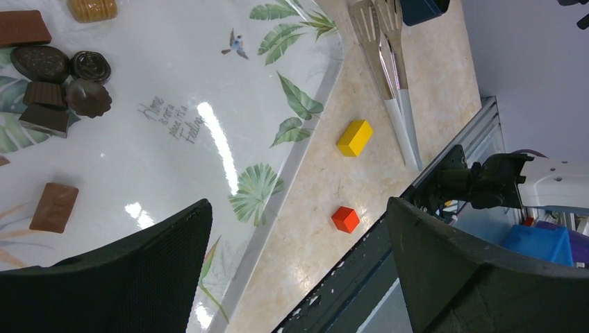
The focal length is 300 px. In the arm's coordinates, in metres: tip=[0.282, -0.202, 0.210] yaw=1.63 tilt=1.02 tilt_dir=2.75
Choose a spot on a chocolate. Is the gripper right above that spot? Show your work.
Chocolate: at (42, 62)
Spot straight below the gripper: (191, 186)
Offset right in the picture ≈ -0.115 m
Offset up in the picture ≈ 0.094 m
Picture right, in the arm's axes = (cos(yaw), sin(yaw)) = (cos(1.63), sin(1.63)) = (-0.059, 0.998)
Picture up, in the arm's axes = (-sin(yaw), cos(yaw)) = (-0.998, -0.059)
Move = offset right × picture right + offset up × picture up = -0.115 × (-0.059, 0.998) + 0.094 × (-0.998, -0.059) = (-0.087, -0.120) m
Target = tip + move = (0.282, -0.202) + (-0.087, -0.120) = (0.195, -0.322) m
Length of the move = √((-0.087)² + (-0.120)²) = 0.148 m
Lined up (within 0.02 m)? 0.148 ≥ 0.02, so no
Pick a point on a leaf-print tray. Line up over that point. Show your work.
Leaf-print tray: at (226, 64)
Spot straight below the gripper: (191, 186)
Offset right in the picture ≈ 0.033 m
Offset up in the picture ≈ 0.128 m
Picture right, in the arm's axes = (cos(yaw), sin(yaw)) = (cos(1.63), sin(1.63)) = (-0.059, 0.998)
Picture up, in the arm's axes = (-sin(yaw), cos(yaw)) = (-0.998, -0.059)
Move = offset right × picture right + offset up × picture up = 0.033 × (-0.059, 0.998) + 0.128 × (-0.998, -0.059) = (-0.130, 0.025) m
Target = tip + move = (0.282, -0.202) + (-0.130, 0.025) = (0.152, -0.177) m
Length of the move = √((-0.130)² + 0.025²) = 0.132 m
Already lined up (within 0.02 m)? 0.132 ≥ 0.02, so no
